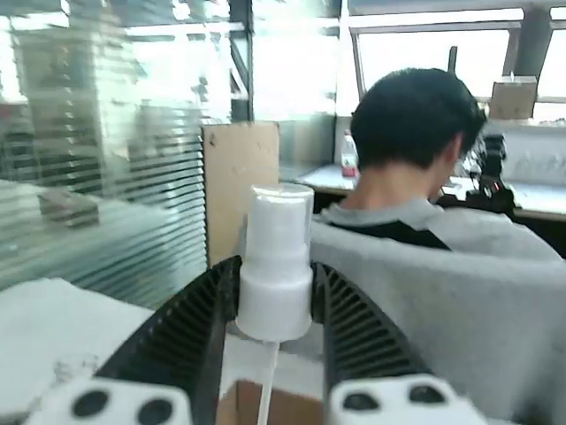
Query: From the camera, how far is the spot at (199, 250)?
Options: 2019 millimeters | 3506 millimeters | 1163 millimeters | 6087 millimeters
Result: 1163 millimeters
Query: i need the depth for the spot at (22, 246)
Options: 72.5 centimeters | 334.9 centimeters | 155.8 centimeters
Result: 72.5 centimeters
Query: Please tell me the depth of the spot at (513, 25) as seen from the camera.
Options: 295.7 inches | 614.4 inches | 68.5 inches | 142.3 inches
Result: 68.5 inches
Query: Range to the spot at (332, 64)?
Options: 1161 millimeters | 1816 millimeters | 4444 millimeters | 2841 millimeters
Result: 1816 millimeters
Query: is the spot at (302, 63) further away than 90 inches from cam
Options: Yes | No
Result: No
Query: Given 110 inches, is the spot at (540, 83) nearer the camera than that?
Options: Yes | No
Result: Yes
